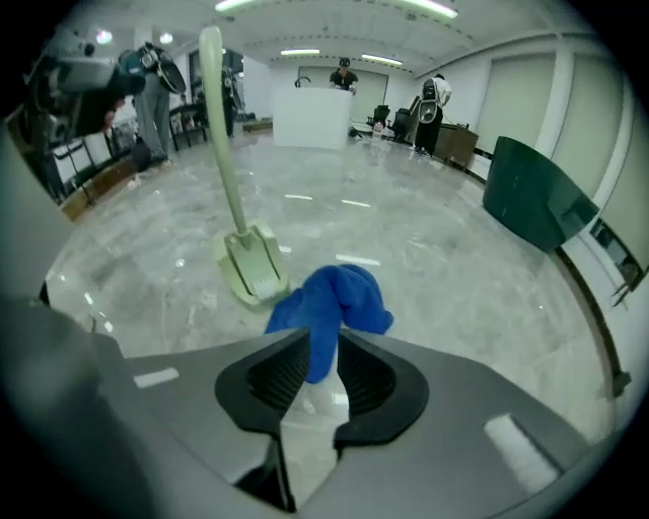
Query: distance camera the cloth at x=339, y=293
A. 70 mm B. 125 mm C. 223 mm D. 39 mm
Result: C
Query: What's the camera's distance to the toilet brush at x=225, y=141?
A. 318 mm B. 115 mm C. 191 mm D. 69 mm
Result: B
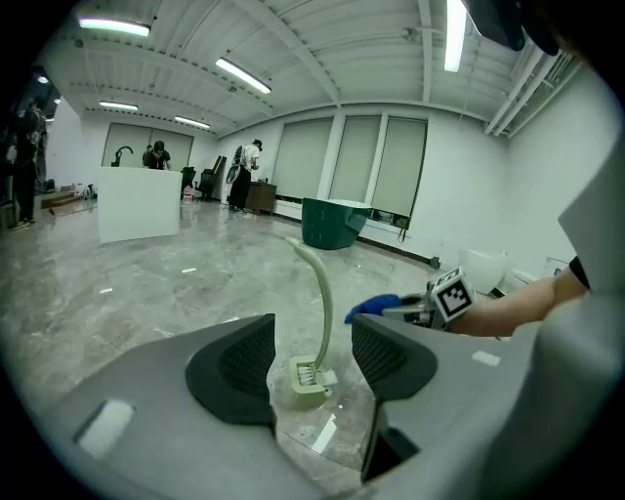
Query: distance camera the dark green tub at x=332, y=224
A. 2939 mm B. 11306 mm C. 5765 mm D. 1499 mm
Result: D
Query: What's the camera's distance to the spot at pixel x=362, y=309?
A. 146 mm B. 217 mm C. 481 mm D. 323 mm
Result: D
